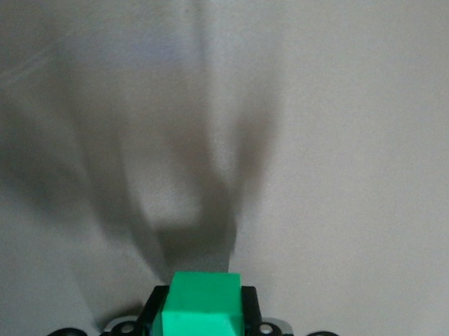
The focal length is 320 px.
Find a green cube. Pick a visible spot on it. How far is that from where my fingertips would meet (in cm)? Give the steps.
Where the fingertips would meet: pixel (204, 317), depth ≈ 16.4 cm
Green cube: pixel (203, 324), depth ≈ 12.5 cm
Forward = object depth − fingertip depth = 12.5 − 16.4 = -3.9 cm
Right of the fingertips ≈ 0.2 cm
Down from the fingertips ≈ -1.3 cm
Straight-line distance = √(forward² + right² + down²) = √((-3.9)² + 0.2² + (-1.3)²) = 4.1 cm
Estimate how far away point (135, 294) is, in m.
0.186
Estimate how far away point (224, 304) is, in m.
0.130
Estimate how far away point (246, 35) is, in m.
0.127
